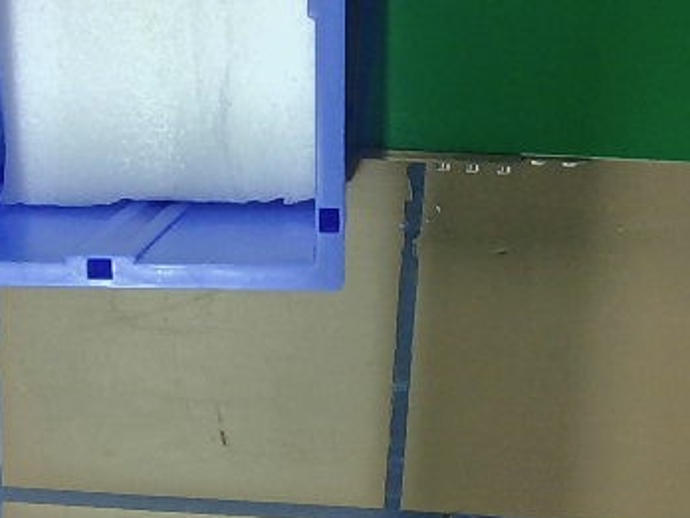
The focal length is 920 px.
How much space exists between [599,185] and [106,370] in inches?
11.80

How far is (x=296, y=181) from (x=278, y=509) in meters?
0.206

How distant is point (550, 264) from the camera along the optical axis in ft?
1.703

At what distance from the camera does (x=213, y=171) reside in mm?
474

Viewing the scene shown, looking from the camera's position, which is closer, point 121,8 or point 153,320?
point 121,8

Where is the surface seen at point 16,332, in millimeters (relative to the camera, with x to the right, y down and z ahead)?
(-191, 43, 530)

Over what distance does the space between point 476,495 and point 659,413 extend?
116 mm

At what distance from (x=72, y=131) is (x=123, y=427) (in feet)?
0.594

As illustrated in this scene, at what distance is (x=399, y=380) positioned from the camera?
1.754 feet

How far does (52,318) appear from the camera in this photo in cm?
52.8

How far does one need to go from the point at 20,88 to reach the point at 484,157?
0.237 metres

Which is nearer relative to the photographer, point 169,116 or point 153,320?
point 169,116

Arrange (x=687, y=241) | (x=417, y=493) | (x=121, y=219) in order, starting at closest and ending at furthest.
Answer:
(x=121, y=219) → (x=687, y=241) → (x=417, y=493)

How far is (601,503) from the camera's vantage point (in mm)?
551

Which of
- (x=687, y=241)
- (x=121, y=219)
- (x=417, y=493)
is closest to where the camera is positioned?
(x=121, y=219)

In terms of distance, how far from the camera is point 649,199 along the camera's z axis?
511mm

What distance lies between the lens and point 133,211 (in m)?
0.468

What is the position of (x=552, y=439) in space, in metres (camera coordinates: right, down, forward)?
(0.121, 0.105, 0.542)

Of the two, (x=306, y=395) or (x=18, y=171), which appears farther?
(x=306, y=395)

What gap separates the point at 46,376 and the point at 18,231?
0.433 ft

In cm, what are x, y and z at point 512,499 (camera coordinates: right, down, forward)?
(9.9, 14.2, 55.0)

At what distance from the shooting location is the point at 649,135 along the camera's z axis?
43.1 centimetres

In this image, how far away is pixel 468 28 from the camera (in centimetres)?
42.2
